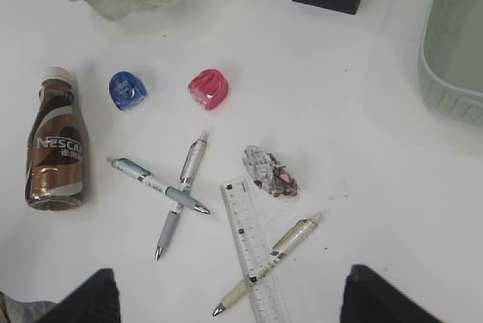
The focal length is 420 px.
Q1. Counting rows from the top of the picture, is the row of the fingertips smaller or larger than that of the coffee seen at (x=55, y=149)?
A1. Larger.

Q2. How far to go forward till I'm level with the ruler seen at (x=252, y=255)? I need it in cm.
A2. 26.2 centimetres.

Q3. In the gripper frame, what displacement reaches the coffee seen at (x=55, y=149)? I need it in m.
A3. Left by 0.181 metres, down by 0.077 metres and forward by 0.343 metres.

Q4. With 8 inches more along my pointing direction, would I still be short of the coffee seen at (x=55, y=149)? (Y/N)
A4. Y.

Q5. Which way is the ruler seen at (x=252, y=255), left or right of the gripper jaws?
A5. Right.

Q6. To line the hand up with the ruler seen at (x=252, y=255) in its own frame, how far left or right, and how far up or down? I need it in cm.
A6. Right by 2.9 centimetres and down by 16.4 centimetres.

